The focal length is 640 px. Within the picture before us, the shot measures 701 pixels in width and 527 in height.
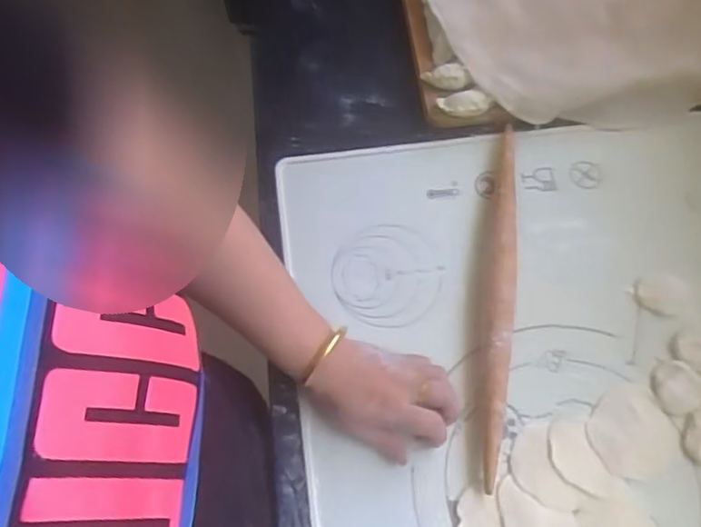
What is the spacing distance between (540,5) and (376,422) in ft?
1.54

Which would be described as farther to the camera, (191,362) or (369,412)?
(369,412)

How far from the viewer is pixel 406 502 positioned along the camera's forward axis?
0.52 metres

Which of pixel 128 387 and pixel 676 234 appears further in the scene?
pixel 676 234

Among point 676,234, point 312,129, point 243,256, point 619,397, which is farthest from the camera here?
point 312,129

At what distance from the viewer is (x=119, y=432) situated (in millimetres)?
245

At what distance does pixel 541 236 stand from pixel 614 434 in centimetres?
18.9

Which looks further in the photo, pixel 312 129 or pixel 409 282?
pixel 312 129

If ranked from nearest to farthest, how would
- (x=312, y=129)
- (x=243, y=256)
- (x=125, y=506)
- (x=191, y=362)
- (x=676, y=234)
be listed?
(x=125, y=506), (x=191, y=362), (x=243, y=256), (x=676, y=234), (x=312, y=129)

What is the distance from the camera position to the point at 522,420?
1.772ft

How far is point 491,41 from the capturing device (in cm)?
67.0

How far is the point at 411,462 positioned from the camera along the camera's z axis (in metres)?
0.53

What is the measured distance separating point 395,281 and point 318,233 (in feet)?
0.29

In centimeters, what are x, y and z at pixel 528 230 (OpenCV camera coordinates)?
(17.0, -3.2, 61.2)

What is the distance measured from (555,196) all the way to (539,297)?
11.0 cm

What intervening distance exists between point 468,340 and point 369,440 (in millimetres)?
125

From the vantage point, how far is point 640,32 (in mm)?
647

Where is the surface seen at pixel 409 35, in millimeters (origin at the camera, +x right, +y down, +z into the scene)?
(63, -243, 681)

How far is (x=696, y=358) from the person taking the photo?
1.817 feet

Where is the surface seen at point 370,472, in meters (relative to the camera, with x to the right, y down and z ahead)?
(0.017, 0.172, 0.525)

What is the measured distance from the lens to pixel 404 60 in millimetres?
676

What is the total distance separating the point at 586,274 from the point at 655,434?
0.488 feet

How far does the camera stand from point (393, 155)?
25.51 inches
